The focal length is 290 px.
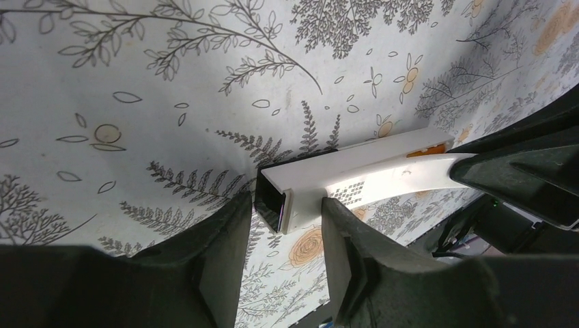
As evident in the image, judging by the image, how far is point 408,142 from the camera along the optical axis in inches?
7.54

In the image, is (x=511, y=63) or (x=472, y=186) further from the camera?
(x=511, y=63)

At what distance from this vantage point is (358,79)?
15.2 centimetres

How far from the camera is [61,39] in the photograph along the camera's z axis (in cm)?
7.8

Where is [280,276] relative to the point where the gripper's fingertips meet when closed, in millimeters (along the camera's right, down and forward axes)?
(-6, 62, 68)

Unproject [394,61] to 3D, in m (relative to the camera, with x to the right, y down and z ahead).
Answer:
(0.057, -0.058, 0.161)

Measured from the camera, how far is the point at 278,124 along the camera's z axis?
13.7cm

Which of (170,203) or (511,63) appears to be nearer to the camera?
(170,203)

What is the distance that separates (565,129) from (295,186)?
174mm

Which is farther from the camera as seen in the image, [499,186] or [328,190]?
[499,186]

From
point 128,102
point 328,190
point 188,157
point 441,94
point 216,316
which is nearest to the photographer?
point 216,316

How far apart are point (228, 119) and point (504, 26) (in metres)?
0.219

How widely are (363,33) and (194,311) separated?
132 millimetres

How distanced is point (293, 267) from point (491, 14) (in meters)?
0.222

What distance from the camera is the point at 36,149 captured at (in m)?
0.088

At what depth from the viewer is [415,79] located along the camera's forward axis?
0.597 feet

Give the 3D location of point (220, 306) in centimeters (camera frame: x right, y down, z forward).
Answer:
(-1.9, 3.7, 7.7)

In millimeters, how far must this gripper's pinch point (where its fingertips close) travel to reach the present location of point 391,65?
95

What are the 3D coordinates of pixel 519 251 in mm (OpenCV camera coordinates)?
(324, 120, 410)

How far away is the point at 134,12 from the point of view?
84 mm

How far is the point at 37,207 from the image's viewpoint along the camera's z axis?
0.096 m

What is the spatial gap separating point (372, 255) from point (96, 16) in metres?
0.098

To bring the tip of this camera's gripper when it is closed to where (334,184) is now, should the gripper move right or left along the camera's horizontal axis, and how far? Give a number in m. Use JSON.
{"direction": "right", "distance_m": 0.024}

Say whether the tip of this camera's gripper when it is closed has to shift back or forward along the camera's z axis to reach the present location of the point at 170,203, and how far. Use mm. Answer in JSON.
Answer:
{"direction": "back", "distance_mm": 23}

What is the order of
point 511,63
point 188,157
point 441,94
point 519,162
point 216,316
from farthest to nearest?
point 511,63
point 441,94
point 519,162
point 188,157
point 216,316

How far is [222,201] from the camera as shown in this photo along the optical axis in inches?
5.65

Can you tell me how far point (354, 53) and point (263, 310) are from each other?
0.199 metres
